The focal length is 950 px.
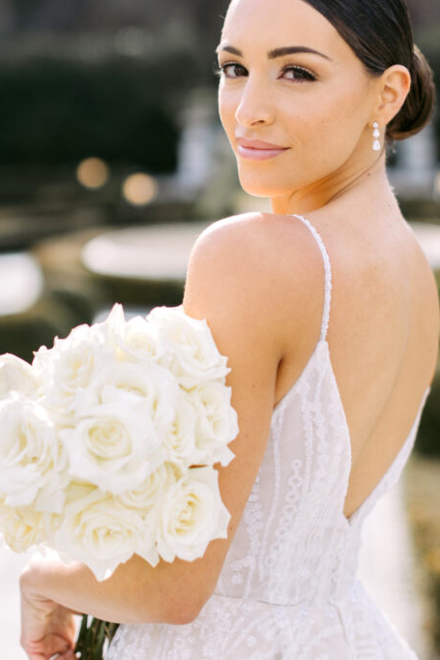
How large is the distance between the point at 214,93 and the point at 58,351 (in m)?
24.6

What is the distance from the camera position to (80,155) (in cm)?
2457

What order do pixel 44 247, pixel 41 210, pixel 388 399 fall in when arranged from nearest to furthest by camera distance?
pixel 388 399 < pixel 44 247 < pixel 41 210

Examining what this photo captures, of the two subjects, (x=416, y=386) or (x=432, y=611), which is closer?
(x=416, y=386)

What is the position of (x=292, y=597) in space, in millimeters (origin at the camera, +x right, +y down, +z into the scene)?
(109, 402, 1443)

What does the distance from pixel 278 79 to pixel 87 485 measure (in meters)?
0.63

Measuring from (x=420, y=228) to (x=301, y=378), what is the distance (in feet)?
43.8

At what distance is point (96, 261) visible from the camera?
1208cm

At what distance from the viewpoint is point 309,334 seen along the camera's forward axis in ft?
4.11

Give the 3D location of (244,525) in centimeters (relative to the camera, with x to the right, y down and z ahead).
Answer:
(3, 28, 137)

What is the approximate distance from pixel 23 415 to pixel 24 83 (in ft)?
79.3

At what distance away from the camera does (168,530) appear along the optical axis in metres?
1.14

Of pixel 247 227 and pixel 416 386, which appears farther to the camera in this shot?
pixel 416 386

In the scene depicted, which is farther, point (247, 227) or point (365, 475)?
point (365, 475)

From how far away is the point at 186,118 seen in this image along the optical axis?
80.4ft

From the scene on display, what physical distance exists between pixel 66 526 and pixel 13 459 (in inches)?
4.3

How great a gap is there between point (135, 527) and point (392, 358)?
0.48 m

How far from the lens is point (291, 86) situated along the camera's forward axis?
4.44ft

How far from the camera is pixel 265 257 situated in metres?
1.20

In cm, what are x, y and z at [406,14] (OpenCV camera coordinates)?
(29, -49, 145)

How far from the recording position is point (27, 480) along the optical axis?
3.60 ft

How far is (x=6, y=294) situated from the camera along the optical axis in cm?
1272

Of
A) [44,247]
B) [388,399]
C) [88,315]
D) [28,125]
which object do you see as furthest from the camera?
[28,125]
